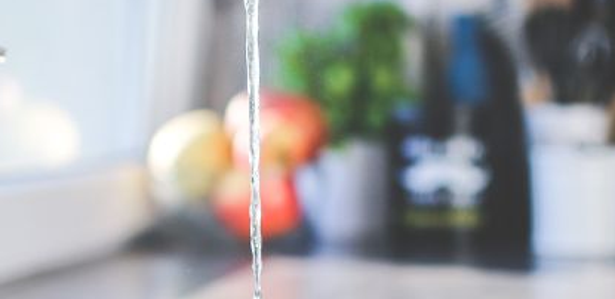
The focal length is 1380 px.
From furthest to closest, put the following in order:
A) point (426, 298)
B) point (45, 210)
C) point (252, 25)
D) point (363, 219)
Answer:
point (363, 219), point (45, 210), point (426, 298), point (252, 25)

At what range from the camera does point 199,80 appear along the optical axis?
7.45 feet

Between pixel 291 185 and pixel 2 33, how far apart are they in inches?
21.1

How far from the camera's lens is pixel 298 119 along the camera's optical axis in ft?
6.63

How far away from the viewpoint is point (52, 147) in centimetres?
184

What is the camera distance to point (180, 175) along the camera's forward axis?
202 centimetres

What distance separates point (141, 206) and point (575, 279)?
72cm

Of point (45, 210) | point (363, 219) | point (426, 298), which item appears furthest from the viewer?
point (363, 219)

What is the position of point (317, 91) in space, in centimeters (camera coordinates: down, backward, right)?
(-9, -206, 1)

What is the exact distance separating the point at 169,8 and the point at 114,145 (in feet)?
0.81

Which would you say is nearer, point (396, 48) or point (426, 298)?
point (426, 298)

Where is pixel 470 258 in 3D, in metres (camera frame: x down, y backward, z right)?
(0.15, -1.86, 0.22)

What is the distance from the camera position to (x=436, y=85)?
2192mm

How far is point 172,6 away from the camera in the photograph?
2185mm

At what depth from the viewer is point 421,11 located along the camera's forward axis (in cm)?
220

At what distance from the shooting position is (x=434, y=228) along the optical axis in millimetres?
2072

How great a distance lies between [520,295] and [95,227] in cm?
65

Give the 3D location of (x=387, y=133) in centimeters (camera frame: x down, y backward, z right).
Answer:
(-2, -211, 12)

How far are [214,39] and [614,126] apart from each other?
650mm

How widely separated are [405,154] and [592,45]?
31cm

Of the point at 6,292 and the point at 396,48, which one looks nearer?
the point at 6,292

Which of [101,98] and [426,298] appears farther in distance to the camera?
[101,98]

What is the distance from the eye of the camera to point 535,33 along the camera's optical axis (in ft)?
6.83
